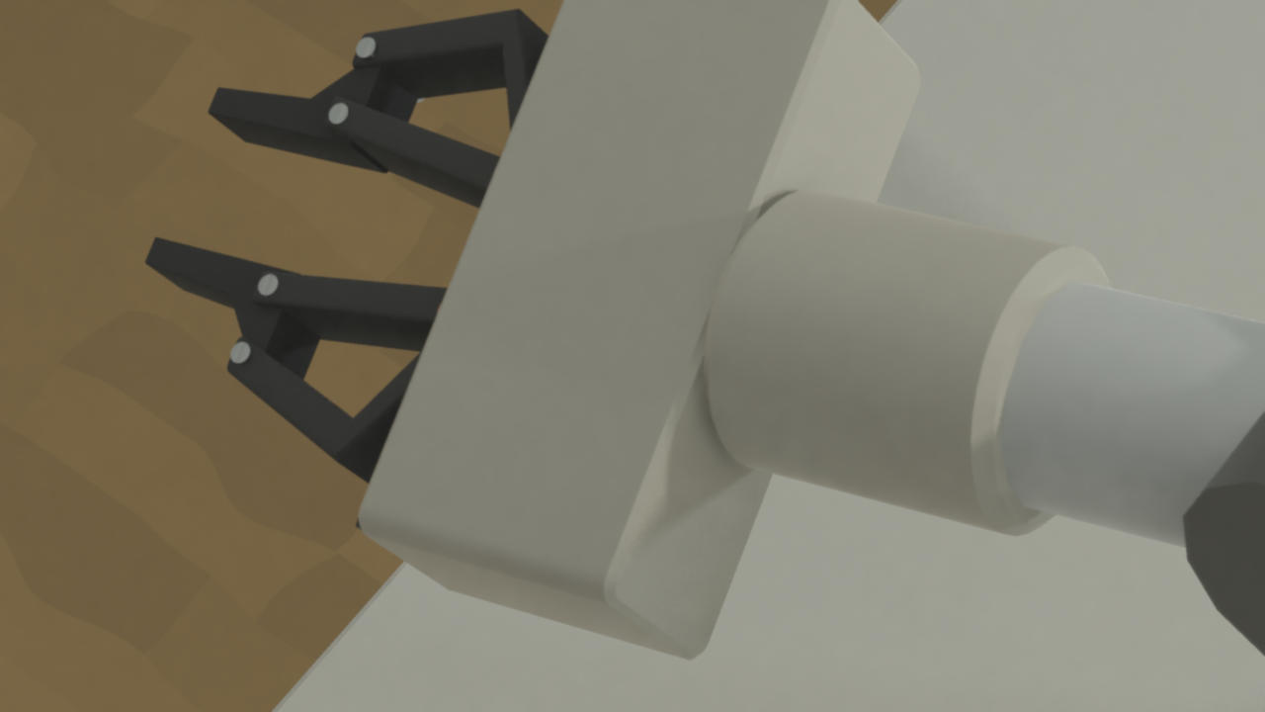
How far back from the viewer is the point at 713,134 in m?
0.819

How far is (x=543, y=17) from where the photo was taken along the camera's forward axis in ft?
8.065

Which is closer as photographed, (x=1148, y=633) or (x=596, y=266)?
(x=596, y=266)

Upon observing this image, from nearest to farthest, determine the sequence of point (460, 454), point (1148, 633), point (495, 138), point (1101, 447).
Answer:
point (1101, 447)
point (460, 454)
point (1148, 633)
point (495, 138)

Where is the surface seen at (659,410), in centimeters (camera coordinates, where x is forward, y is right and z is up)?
(80.2, 0.5, -1.0)

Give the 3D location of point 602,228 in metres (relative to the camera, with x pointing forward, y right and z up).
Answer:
(0.823, -0.006, 0.024)

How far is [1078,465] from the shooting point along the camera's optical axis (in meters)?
0.767

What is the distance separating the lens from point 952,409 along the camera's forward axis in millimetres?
772

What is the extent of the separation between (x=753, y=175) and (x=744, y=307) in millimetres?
30

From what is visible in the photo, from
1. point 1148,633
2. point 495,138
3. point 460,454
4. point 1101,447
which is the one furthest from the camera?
point 495,138

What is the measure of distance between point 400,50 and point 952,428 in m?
0.164

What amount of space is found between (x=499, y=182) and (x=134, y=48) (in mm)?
1630

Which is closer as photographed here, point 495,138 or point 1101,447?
point 1101,447

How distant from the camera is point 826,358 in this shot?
2.578ft

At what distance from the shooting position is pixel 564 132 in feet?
2.739

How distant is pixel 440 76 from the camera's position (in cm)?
88.1

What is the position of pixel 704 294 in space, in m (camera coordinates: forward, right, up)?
(0.807, 0.013, 0.012)

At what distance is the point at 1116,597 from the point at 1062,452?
41.2 centimetres

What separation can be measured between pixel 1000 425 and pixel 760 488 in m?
0.073

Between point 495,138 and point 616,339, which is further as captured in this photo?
point 495,138

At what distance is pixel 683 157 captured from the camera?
82.0 cm

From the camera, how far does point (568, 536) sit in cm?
80.1

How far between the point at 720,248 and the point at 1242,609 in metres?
0.123
